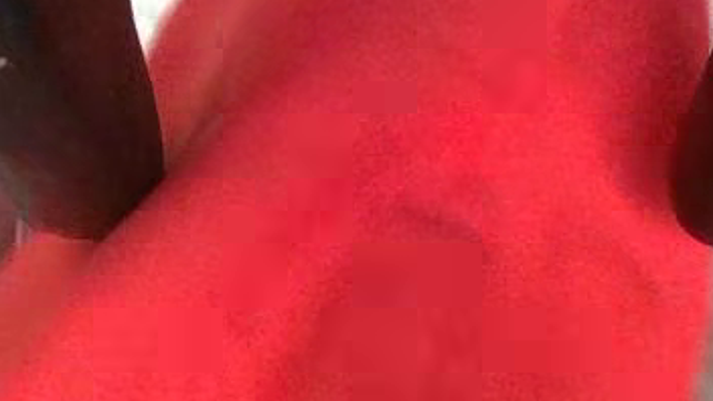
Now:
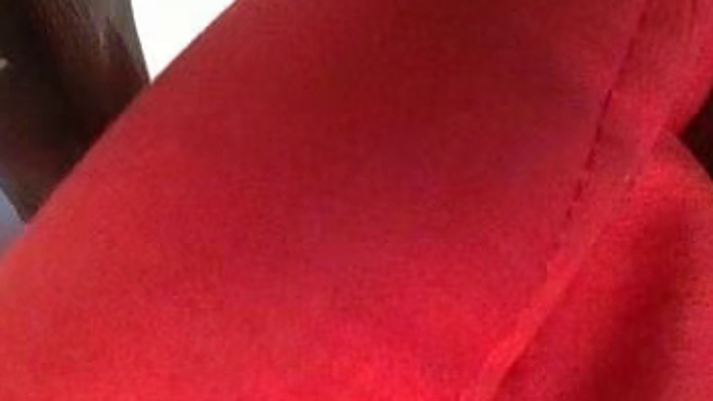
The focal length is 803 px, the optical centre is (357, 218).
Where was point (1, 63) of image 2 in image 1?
on the gripper
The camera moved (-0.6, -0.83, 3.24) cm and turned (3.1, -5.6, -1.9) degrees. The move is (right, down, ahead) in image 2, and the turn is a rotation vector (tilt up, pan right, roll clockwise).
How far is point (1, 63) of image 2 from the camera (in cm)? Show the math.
Same point in image 1: it moves with the camera, so can't triangulate
Depth ≈ 6.1 cm
